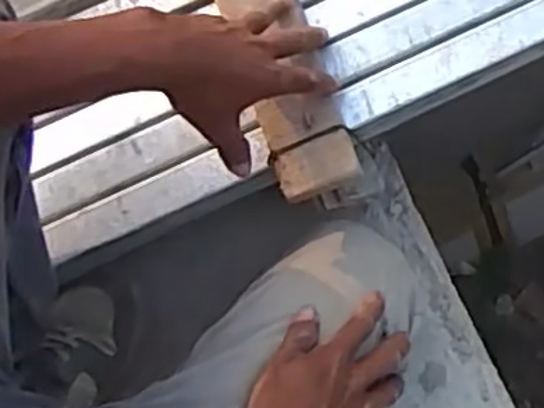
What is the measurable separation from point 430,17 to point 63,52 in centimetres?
33.1

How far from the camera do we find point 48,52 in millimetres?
499

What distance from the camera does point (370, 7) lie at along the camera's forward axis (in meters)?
0.72

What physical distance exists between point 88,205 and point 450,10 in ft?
1.13

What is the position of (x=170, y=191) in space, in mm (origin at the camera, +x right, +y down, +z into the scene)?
(-79, -12, 736)

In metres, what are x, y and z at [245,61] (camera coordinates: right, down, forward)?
(-0.017, -0.101, 0.608)

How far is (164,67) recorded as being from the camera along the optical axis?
555mm

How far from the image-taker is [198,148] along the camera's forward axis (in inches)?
28.90

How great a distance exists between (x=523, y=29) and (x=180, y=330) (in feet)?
1.49

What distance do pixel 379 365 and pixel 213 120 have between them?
23.1 cm

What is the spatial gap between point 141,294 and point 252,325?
0.606ft

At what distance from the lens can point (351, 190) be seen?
77.5 centimetres

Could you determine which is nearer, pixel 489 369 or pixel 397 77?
pixel 397 77

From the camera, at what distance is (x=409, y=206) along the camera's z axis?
84.2 cm

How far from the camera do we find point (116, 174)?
0.75m

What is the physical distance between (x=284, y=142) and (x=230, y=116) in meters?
0.10

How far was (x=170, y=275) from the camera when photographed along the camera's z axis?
873 mm

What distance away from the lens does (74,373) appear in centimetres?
80.7

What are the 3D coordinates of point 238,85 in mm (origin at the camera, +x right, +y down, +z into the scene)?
(-21, -84, 603)

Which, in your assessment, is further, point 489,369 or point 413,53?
point 489,369
